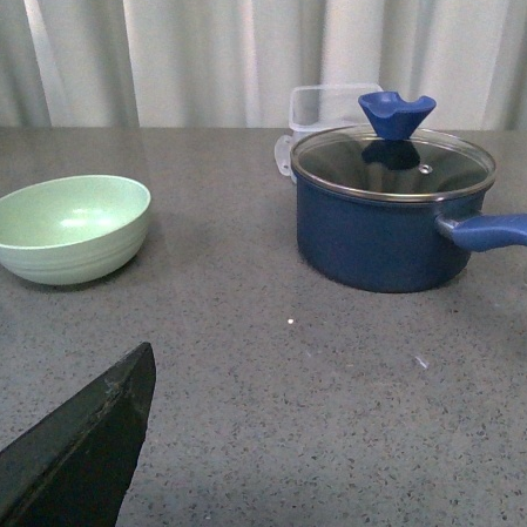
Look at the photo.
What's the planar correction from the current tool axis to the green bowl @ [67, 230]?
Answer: left by 229 mm and down by 135 mm
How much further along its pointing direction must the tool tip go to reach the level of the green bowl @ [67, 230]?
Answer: 315 mm
